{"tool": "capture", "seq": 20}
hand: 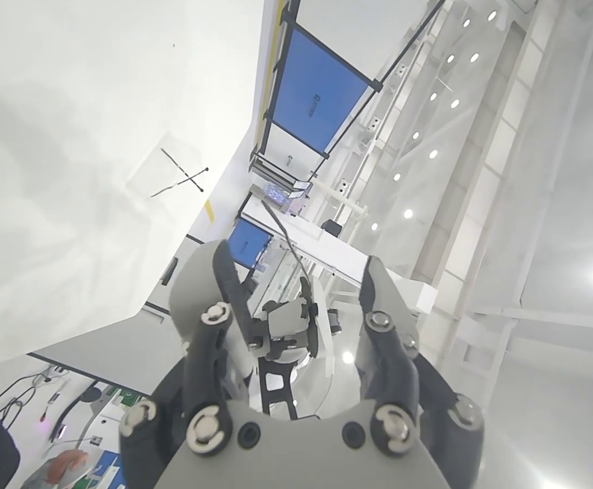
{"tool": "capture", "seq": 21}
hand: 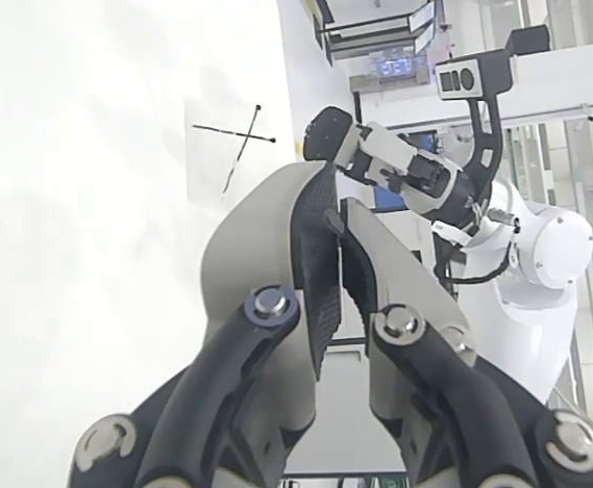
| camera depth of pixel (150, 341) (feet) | 1.1 |
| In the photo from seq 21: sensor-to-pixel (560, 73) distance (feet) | 10.6 |
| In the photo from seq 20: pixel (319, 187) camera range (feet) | 18.2 |
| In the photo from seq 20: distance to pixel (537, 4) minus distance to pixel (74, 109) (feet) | 12.4 |
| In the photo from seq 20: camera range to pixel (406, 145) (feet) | 18.6 |
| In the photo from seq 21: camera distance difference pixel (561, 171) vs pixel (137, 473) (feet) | 15.9 |
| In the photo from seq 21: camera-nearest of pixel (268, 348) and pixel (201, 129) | pixel (268, 348) |
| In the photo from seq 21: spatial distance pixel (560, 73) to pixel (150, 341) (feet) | 12.5 |
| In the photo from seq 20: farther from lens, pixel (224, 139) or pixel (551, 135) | pixel (551, 135) |
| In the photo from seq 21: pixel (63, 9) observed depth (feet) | 0.9 |
